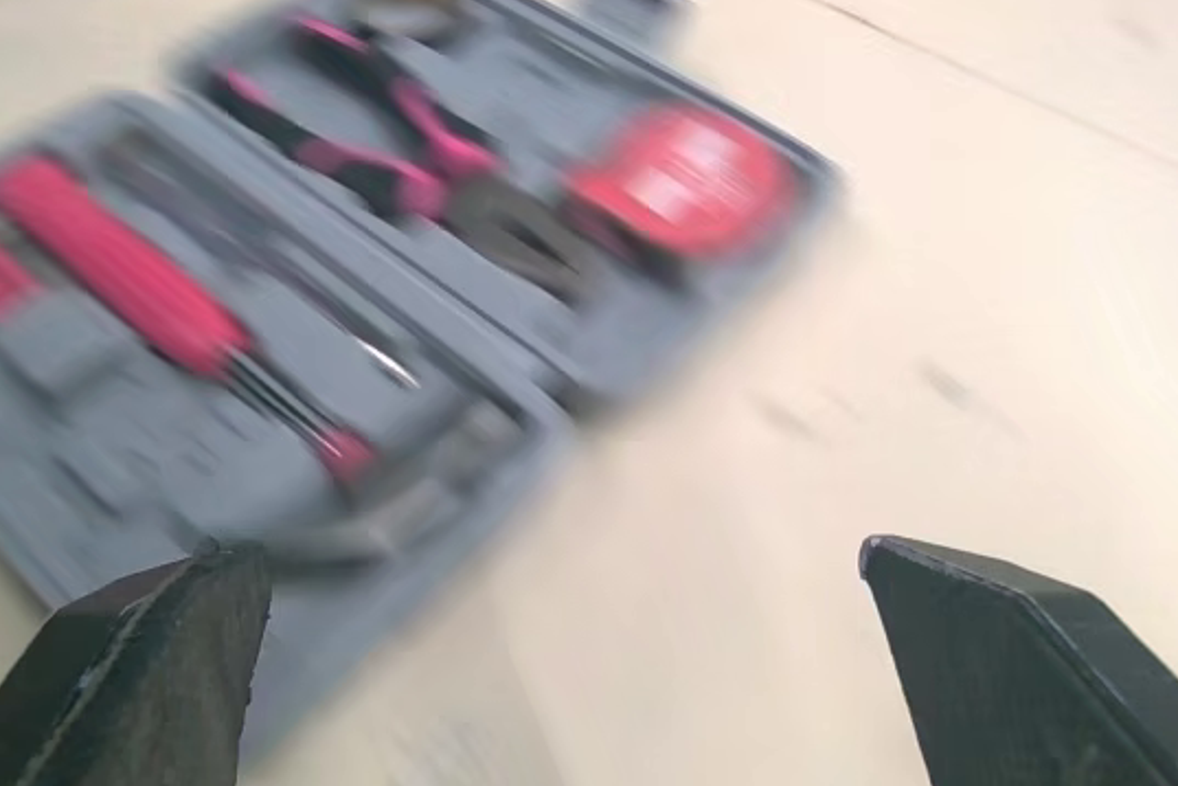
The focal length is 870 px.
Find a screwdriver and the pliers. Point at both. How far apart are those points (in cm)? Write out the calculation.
Screwdriver: at (170, 310), depth ≈ 22.2 cm
Pliers: at (452, 185), depth ≈ 24.9 cm
Difference in the image plane ≈ 8.2 cm
Depth difference = 24.9 - 22.2 = 2.7 cm
Straight-line distance = √(difference in the image plane² + depth difference²) = √(8.2² + 2.7²) = 8.6 cm
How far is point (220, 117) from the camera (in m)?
0.260
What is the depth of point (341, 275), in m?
0.229
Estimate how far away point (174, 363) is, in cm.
21.7
